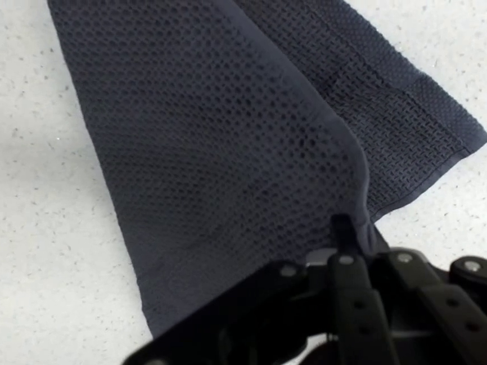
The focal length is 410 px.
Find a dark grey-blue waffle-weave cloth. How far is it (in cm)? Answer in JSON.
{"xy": [269, 124], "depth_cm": 19.3}
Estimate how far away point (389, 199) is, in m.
0.30
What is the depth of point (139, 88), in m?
0.24
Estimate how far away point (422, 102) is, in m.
0.27
